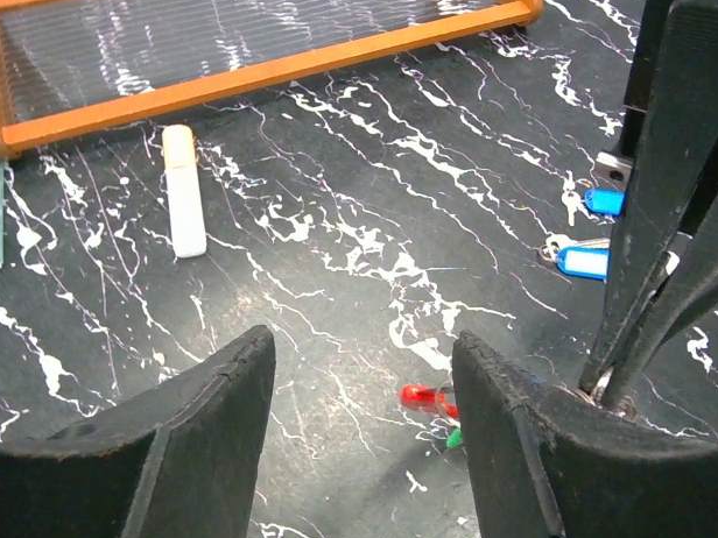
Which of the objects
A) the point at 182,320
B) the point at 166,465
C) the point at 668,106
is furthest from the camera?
the point at 182,320

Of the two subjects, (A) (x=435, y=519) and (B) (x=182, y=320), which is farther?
(B) (x=182, y=320)

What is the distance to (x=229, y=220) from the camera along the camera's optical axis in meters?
0.388

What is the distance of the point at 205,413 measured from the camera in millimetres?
87

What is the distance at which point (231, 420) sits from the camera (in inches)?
4.01

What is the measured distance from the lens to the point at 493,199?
0.406 meters

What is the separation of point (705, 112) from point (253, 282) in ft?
0.960

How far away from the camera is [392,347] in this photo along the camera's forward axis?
34.6 centimetres

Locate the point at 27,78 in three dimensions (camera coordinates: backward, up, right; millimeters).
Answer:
(-438, 164, -285)

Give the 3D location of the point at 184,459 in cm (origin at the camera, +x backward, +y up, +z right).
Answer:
(-7.7, -2.9, -2.7)

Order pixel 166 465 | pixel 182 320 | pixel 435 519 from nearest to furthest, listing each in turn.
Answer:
pixel 166 465 < pixel 435 519 < pixel 182 320

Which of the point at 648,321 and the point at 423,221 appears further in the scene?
the point at 423,221

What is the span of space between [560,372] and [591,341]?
0.035 metres

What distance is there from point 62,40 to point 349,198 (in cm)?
30.7

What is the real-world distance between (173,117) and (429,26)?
243 millimetres

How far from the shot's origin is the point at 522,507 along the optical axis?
80mm

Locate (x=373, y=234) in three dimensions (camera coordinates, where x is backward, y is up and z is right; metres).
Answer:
(-0.387, 0.026, 0.012)

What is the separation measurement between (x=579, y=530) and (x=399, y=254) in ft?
1.056

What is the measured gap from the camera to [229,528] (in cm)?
10.2

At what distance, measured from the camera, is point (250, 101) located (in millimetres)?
444

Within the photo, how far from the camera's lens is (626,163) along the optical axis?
19.7 centimetres

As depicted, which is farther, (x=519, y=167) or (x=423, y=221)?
(x=519, y=167)

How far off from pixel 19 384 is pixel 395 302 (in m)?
0.253
